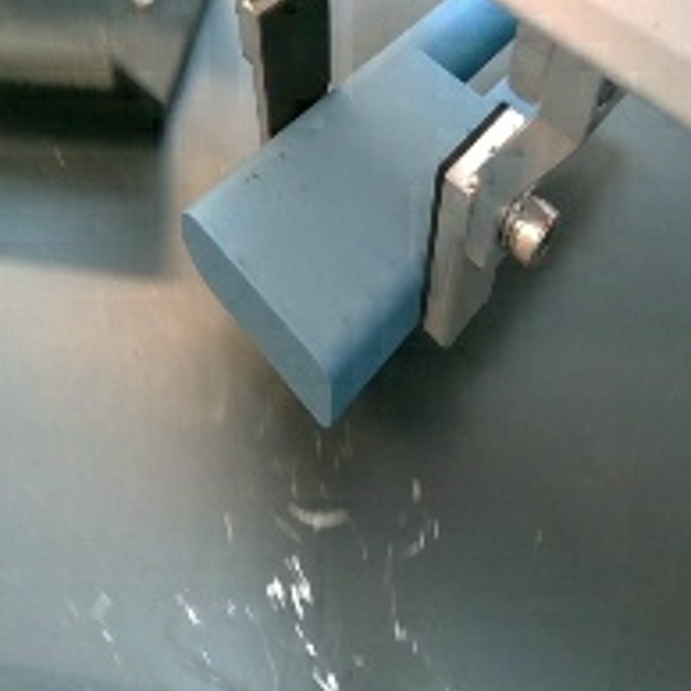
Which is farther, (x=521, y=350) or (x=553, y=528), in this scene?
(x=521, y=350)

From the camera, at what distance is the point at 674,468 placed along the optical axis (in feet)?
0.49

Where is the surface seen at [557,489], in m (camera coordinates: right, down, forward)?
(0.055, 0.028, 0.146)

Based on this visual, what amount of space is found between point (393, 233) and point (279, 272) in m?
0.03

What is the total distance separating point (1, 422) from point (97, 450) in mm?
29

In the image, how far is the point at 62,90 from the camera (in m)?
0.17

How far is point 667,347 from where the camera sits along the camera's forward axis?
16.5cm

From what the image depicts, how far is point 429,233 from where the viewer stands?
0.406 ft

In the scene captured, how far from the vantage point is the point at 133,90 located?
0.17 m

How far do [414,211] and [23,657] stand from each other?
0.394 feet

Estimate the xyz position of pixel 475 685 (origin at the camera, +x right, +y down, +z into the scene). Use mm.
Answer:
(29, 57, 126)

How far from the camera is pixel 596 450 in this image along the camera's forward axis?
0.494 feet

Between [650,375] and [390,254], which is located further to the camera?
[650,375]

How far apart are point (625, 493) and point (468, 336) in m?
0.05

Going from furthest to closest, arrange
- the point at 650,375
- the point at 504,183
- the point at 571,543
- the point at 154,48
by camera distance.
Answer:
the point at 154,48
the point at 650,375
the point at 571,543
the point at 504,183

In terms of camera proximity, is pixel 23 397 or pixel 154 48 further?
pixel 154 48

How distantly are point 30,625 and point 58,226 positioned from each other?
0.10 m

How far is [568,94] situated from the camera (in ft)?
0.33

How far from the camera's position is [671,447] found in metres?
0.15

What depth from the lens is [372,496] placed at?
0.14m

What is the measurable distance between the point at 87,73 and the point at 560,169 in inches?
6.23

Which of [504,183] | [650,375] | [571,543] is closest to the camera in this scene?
[504,183]

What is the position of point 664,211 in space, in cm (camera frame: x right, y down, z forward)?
(10.9, -3.4, 18.9)
